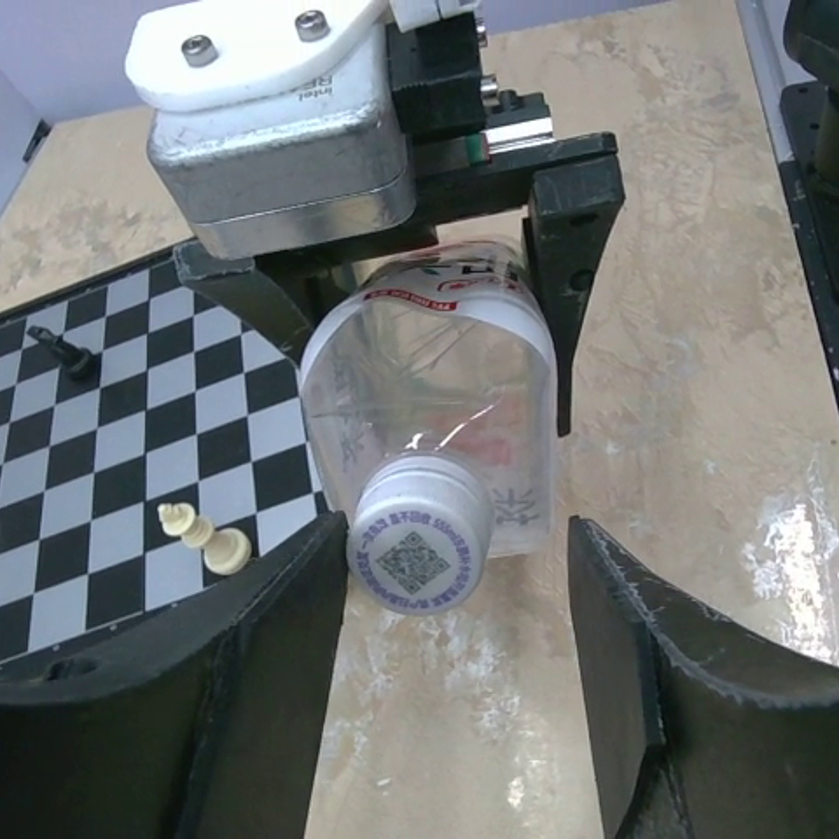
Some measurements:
Operator: Would a depth camera at this viewpoint give the black pawn at (65, 350) a lesser depth reading than the white bottle cap at (422, 540)? Return JSON.
Robot: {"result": "no"}
Operator: From the camera's view, does putting your hand on the left side of the white bottle cap at (422, 540) and pushing move the white bottle cap at (422, 540) toward the black pawn at (65, 350)? Return JSON.
Robot: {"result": "no"}
Operator: If you stuck a marker halfway between the white bottle cap at (422, 540) and the black pawn at (65, 350), which side of the marker would the white bottle cap at (422, 540) be on, right or left? Return JSON.
Robot: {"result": "right"}
Operator: If the photo is rotated 90 degrees clockwise, which ends up farther left: the white bottle cap at (422, 540) or the black pawn at (65, 350)? Return JSON.
Robot: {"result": "the white bottle cap"}
